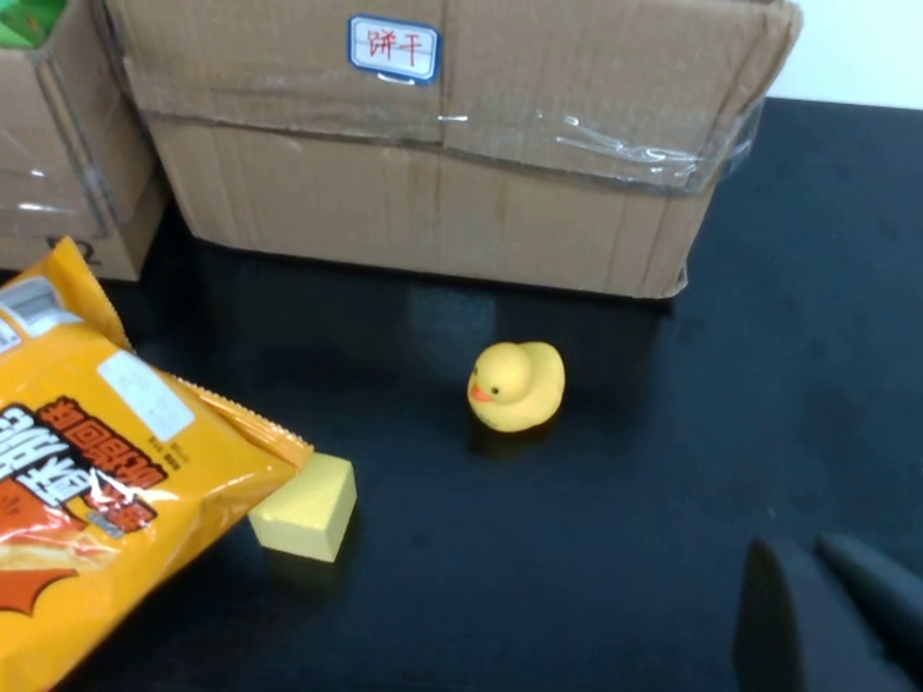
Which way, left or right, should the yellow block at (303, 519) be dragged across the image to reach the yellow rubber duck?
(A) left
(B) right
(B) right
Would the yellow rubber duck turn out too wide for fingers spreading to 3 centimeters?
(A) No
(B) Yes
(B) Yes
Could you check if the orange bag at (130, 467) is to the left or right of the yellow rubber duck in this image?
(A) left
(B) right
(A) left
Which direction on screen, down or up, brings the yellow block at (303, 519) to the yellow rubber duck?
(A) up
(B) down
(A) up
